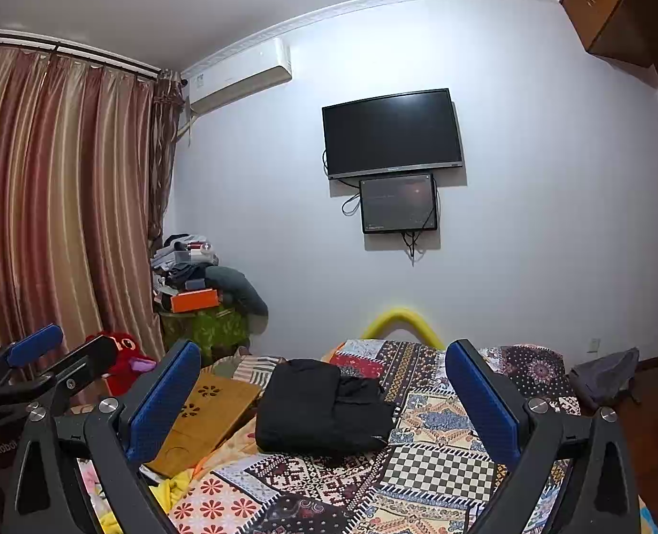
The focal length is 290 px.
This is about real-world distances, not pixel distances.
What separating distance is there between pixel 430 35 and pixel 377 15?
371 mm

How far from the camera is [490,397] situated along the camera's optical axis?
77 mm

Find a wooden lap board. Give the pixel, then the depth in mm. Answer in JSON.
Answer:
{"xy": [206, 413], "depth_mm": 775}

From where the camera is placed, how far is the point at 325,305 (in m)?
1.736

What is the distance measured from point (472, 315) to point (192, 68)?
273.5 cm

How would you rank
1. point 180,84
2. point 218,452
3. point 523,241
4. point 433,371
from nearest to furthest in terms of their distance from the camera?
point 218,452 < point 433,371 < point 523,241 < point 180,84

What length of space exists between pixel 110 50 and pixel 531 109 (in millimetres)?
2763

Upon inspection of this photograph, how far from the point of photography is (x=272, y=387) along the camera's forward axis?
642 mm

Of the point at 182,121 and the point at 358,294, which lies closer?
the point at 358,294

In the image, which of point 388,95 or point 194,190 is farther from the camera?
point 194,190

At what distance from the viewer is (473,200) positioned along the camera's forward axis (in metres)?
1.349

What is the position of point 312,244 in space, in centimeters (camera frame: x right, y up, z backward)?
(-9.6, 13.3, -171.0)

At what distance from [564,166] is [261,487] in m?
1.788

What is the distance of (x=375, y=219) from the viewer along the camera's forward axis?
4.861ft

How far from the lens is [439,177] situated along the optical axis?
139.6 cm

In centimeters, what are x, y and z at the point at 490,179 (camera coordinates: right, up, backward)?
(82.8, 44.2, -129.5)

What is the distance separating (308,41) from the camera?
1510 mm

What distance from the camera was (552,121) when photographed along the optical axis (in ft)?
3.584
